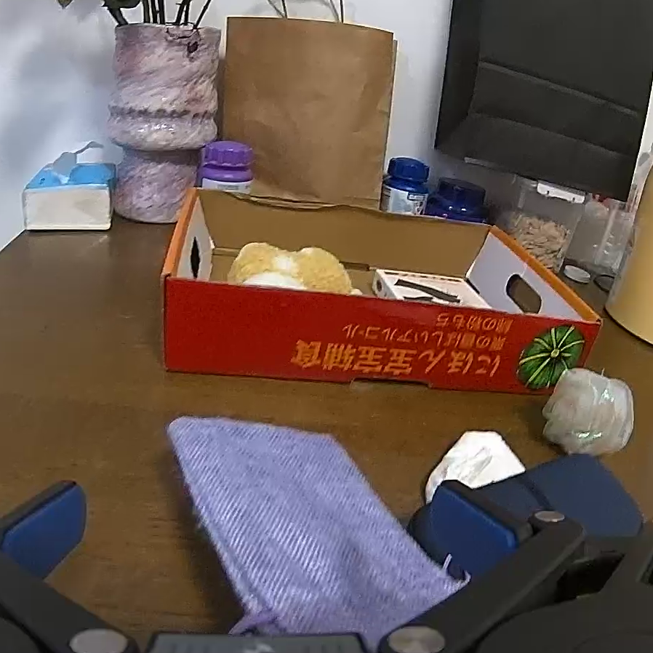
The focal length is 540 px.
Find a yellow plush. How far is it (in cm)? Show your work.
Location: (261, 265)
Edge pixels: (233, 261), (346, 272)
Span in the image = sqrt((346 - 233)^2 + (272 - 261)^2) = 114 px
Real span: about 9.3 cm
Distance = focal length * real span / span in the image = 540 * 9.3 / 114 = 44.1 cm
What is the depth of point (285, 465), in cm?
24.6
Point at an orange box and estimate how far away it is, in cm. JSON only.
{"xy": [220, 327], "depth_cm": 34.6}
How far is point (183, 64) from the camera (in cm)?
52.7
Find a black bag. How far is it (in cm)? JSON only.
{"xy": [552, 25], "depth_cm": 48.9}
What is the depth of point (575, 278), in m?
0.651
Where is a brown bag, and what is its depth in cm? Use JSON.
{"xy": [305, 87], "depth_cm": 58.1}
